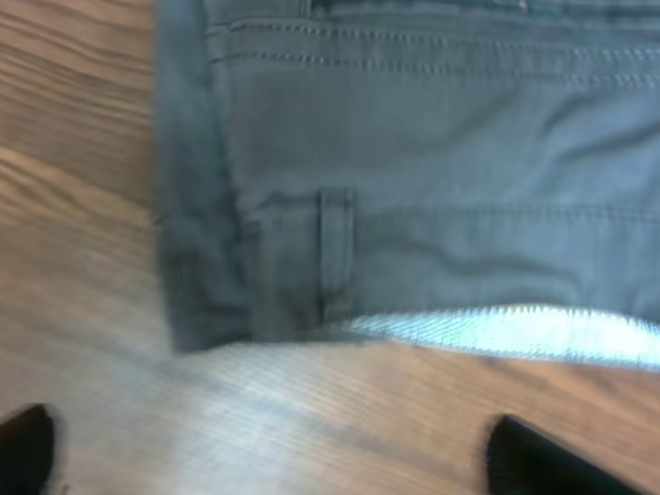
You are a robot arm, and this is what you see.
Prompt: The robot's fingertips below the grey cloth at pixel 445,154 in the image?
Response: Yes.

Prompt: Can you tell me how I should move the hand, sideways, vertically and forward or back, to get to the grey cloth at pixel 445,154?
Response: Move 3 inches to the right, 1 inch up and 5 inches forward.

